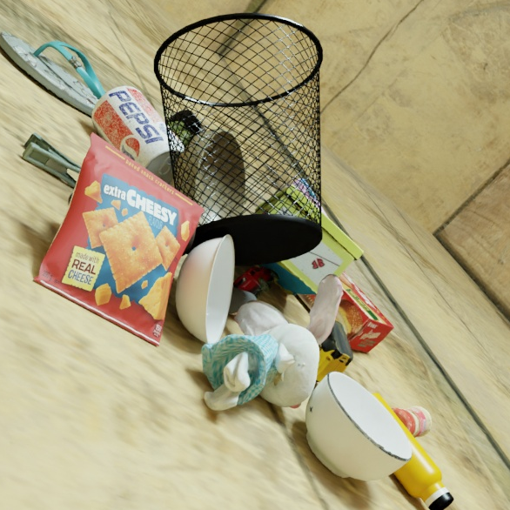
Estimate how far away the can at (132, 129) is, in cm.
103.3
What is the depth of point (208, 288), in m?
0.755
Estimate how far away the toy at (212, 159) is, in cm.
121.2
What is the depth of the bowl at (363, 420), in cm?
78.2
